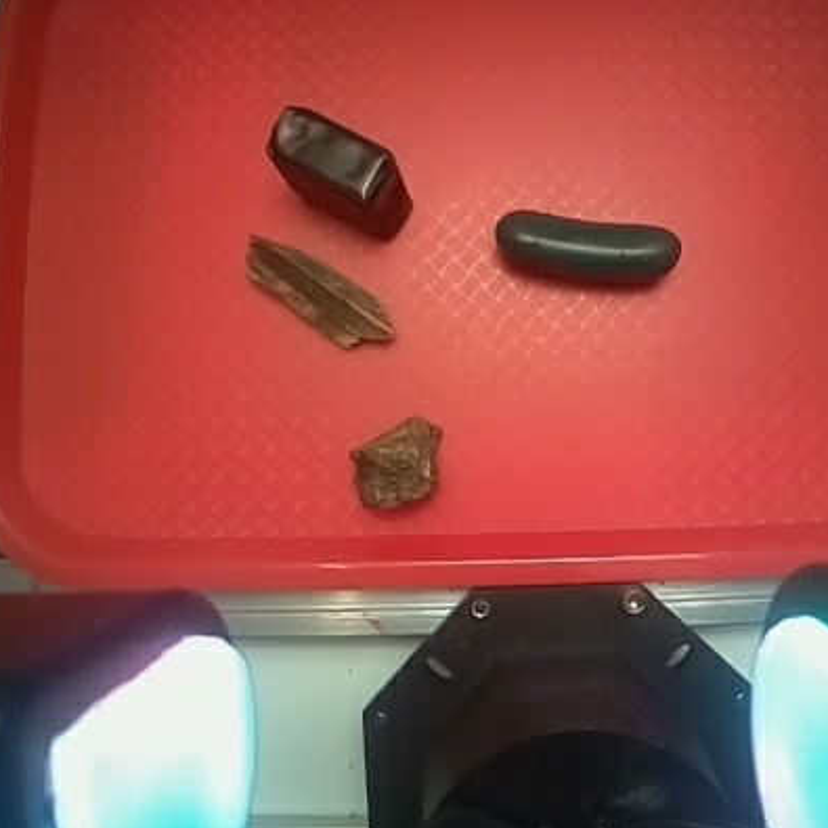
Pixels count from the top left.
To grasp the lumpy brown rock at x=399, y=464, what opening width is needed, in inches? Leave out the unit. 1.5
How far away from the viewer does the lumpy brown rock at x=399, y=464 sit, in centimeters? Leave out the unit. 26.9
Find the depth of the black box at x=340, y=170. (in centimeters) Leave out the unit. 25.9
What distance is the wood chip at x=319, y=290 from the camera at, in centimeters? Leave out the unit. 28.6
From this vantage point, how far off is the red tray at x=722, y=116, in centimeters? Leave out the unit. 29.9
